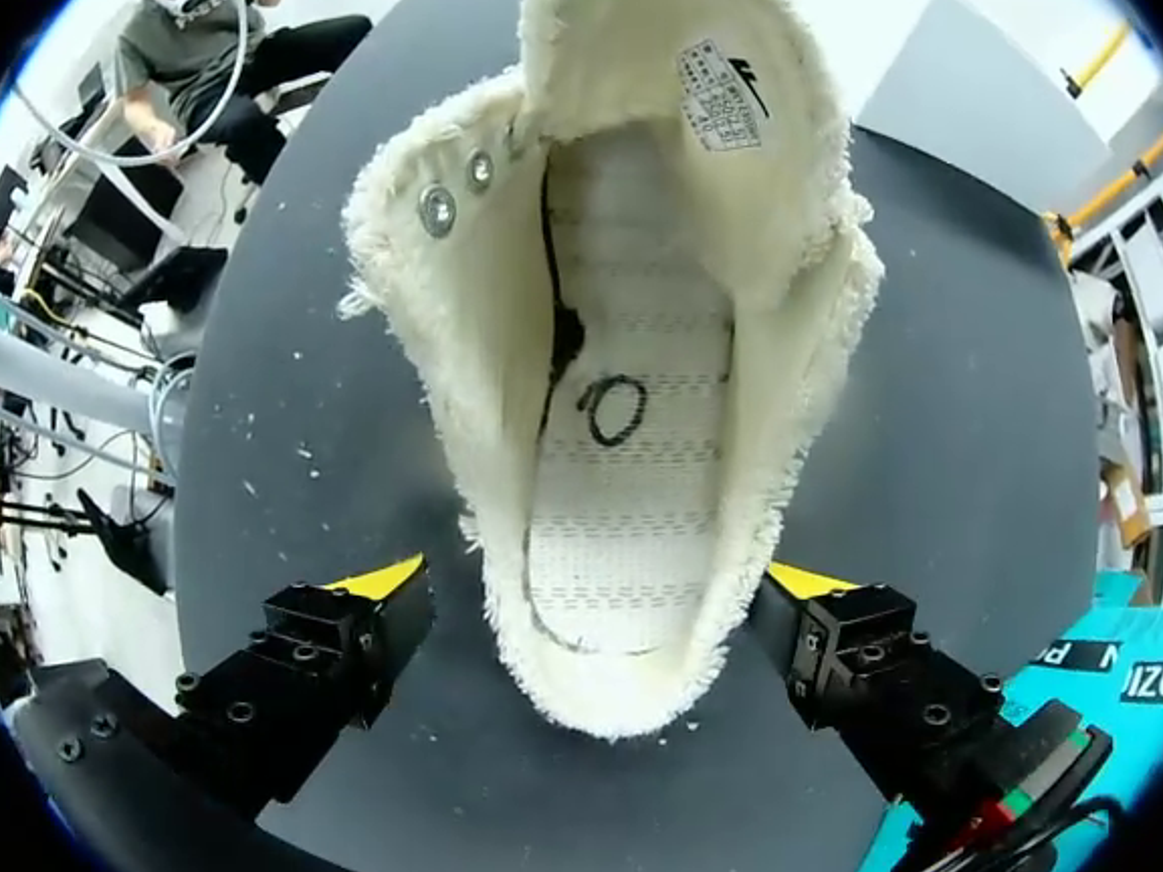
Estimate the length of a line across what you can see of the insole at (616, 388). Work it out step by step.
Actual span ≈ 5.9 cm
Opposite edges: (555, 386), (722, 394)
Span in the image = √((722 − 555)² + (394 − 386)²) = 167 px
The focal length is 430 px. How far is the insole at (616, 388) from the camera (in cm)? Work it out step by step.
Distance from the camera = focal length × actual span / span in the image = 430 × 5.9 / 167 = 15.2 cm
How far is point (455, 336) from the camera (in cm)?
8.1
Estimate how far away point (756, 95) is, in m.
0.065
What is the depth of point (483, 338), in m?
0.094
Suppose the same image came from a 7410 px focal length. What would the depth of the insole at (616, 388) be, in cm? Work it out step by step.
Distance from the camera = focal length × actual span / span in the image = 7410 × 5.9 / 167 = 261.8 cm
